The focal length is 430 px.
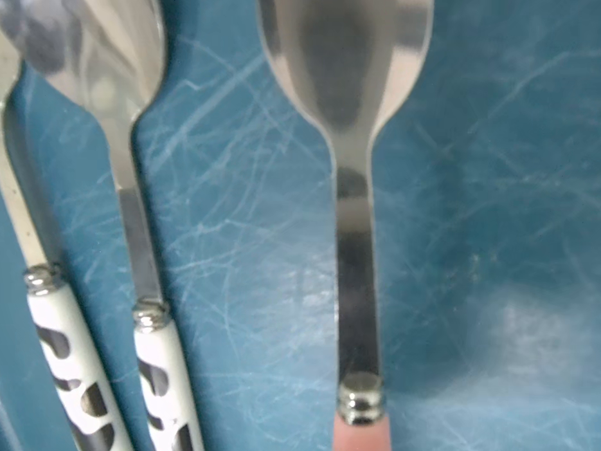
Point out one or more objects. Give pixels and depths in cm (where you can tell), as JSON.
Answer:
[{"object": "pink fork", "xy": [351, 139]}, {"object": "cow-patterned fork", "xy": [74, 385], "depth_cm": 13.7}]

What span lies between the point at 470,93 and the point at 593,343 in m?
0.060

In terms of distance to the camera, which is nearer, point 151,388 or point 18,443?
point 151,388

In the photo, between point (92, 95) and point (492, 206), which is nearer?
point (492, 206)

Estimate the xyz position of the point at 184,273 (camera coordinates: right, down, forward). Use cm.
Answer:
(-3.0, 1.2, 12.1)

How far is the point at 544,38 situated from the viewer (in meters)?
0.076

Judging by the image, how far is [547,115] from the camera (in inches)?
3.12

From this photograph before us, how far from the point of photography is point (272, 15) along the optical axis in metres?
0.090

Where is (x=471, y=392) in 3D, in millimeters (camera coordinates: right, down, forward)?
(45, 40, 105)

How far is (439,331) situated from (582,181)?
4.5 centimetres

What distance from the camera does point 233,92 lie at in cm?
9.9

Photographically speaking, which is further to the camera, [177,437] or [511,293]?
[177,437]

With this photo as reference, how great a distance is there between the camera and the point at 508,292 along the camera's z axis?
0.093 metres

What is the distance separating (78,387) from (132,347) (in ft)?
0.061

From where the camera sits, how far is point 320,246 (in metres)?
0.105

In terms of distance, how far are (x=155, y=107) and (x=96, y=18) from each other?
1.9 centimetres

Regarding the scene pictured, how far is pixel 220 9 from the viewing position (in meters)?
0.094

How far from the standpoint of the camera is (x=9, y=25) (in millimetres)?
104
